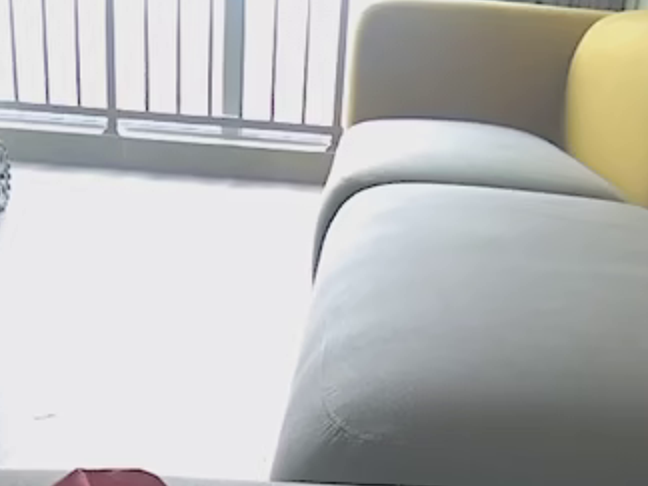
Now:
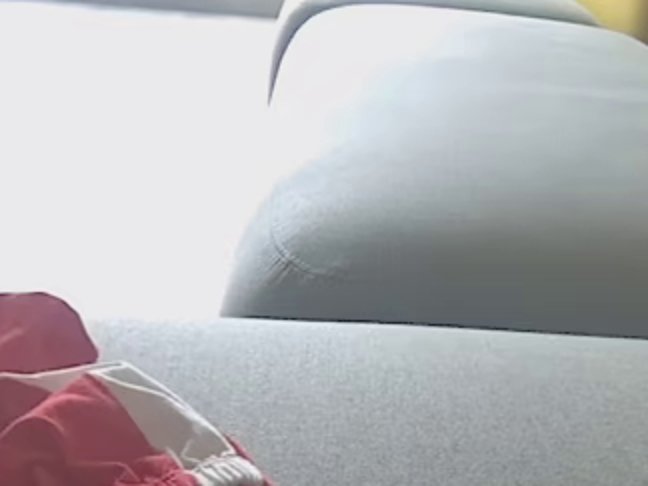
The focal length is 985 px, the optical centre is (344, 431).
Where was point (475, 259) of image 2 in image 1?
[511, 427]
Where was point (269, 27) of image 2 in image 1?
[312, 197]
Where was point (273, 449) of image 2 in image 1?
out of view
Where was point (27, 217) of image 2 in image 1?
[85, 372]
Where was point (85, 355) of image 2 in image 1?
out of view
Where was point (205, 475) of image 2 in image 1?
out of view
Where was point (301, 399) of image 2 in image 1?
out of view
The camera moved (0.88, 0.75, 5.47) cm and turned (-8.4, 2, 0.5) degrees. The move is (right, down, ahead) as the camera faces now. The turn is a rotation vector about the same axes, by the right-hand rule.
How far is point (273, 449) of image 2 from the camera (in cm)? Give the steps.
Same point in image 1: out of view, so can't triangulate
Depth by eye ≈ 35.7 cm
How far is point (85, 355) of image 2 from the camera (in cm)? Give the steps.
Same point in image 1: out of view, so can't triangulate
Depth by eye ≈ 40.1 cm
